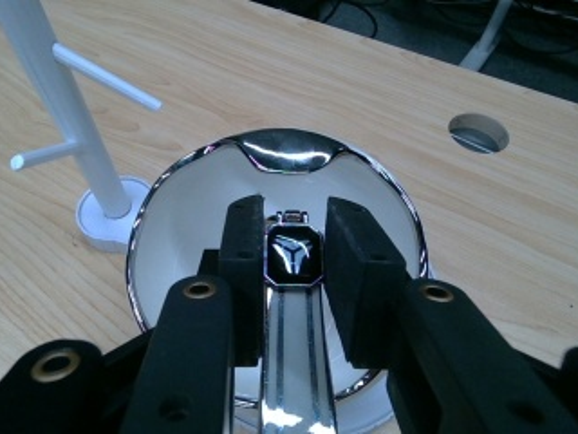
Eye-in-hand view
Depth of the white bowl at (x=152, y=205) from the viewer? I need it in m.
I'd estimate 0.179 m.
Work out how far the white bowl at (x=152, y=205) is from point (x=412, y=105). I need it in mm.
Roughly 276 mm in a straight line.
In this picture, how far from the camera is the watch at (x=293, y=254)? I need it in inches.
About 4.2 in from the camera.
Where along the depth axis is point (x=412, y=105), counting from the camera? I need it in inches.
Depth: 14.5 in.
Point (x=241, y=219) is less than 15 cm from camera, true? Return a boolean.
True
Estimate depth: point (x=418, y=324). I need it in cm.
It's about 6.7 cm away.
